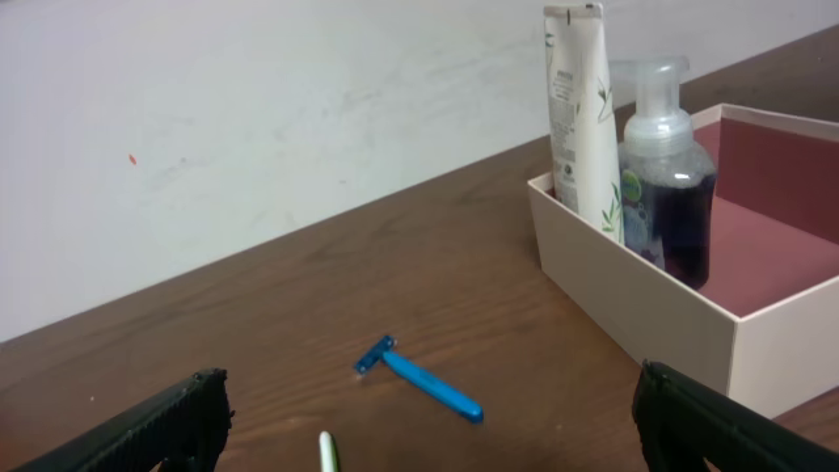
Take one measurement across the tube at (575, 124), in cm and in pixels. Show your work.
True span ≈ 4.6 cm
Endpoints: (551, 126), (614, 122)
Span in the image = √((614 - 551)² + (126 - 122)²) = 63 px
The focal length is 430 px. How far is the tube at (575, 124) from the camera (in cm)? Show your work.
Depth = focal length · true span / span in the image = 430 · 4.6 / 63 = 31.4 cm
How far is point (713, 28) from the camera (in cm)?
66.1
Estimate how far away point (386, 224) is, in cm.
55.2
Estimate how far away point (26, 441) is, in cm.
38.8
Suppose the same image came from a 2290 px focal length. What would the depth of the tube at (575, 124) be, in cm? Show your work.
Depth = focal length · true span / span in the image = 2290 · 4.6 / 63 = 167.2 cm
